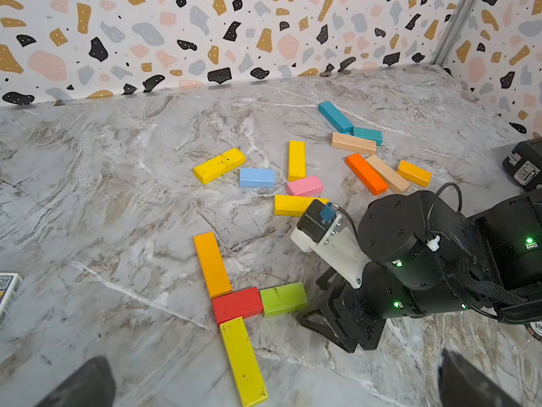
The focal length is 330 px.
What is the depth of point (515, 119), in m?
0.837
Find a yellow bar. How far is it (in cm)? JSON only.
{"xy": [207, 247], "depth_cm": 46.0}
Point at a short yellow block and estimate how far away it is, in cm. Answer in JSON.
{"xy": [288, 204], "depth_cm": 52.4}
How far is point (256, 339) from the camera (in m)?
0.404
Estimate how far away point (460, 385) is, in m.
0.081
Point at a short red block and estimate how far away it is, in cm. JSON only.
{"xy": [242, 304], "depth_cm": 41.6}
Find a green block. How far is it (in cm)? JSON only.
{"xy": [285, 298], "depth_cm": 42.8}
